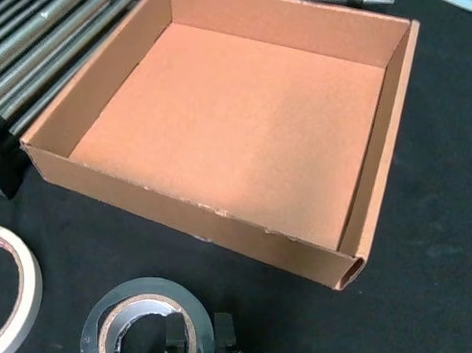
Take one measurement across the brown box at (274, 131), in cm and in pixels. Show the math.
Real size ≈ 20.2 cm
Edges: (67, 84), (391, 158)
Apparent size = √((391 − 67)² + (158 − 84)²) = 332 px
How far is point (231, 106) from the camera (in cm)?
28.3
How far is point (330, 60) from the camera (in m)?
0.305
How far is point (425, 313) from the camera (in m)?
0.194
